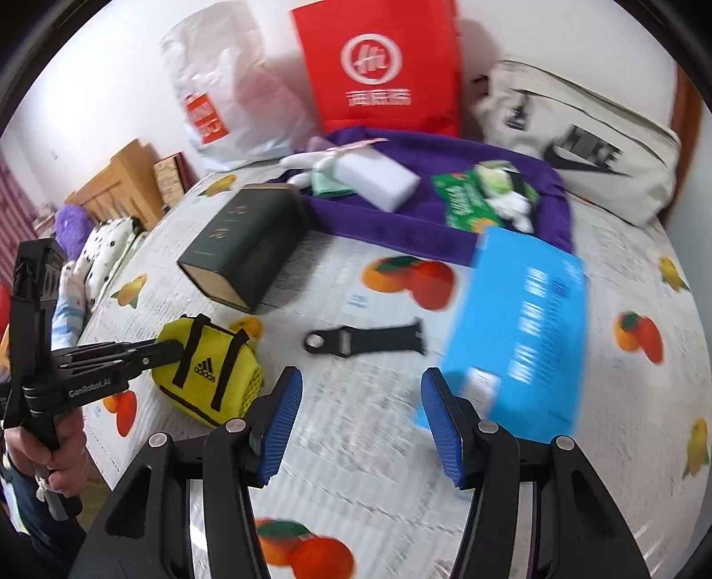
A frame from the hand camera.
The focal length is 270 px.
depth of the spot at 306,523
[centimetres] around 13.5 cm
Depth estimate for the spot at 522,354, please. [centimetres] around 12.5 cm
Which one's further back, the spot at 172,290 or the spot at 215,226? the spot at 172,290
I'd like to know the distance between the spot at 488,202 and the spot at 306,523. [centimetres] around 32.3 cm
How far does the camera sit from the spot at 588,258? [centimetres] around 21.9 cm
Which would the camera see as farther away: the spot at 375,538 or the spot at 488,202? the spot at 488,202
